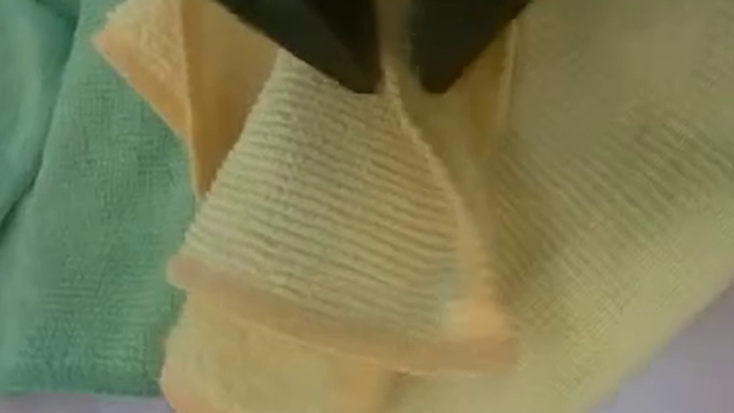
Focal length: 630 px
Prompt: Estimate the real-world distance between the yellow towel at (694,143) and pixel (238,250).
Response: I'd say 2.9 inches.

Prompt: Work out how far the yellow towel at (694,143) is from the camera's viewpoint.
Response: Approximately 3.7 inches.

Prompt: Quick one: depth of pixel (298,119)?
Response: Somewhere near 4.0 inches.

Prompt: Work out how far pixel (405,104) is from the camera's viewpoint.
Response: Roughly 3.8 inches from the viewpoint.

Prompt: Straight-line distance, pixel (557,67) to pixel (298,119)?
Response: Straight line: 1.7 inches.

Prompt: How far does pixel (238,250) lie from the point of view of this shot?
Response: It's roughly 4.1 inches from the lens.

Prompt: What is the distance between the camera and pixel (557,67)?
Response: Estimated at 4.0 inches.

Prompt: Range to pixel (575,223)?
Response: I'd say 4.0 inches.

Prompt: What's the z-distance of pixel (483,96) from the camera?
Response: About 4.1 inches from the camera.

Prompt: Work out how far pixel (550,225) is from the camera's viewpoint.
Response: 4.0 inches from the camera.

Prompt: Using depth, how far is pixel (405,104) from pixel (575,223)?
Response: It's about 1.3 inches.

